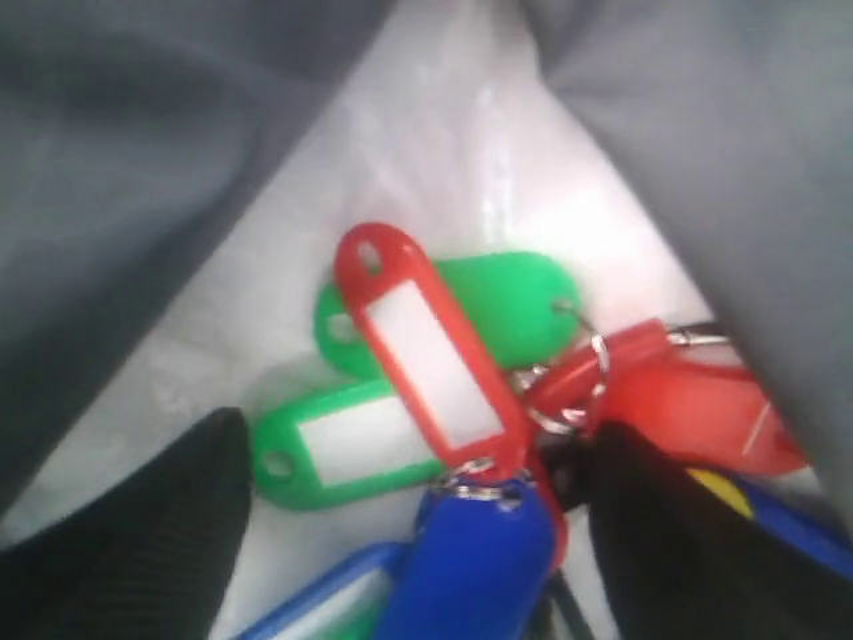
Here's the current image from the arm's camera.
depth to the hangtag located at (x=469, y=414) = 11.3 centimetres.
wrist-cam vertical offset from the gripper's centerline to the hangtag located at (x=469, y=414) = 1.2 centimetres up.
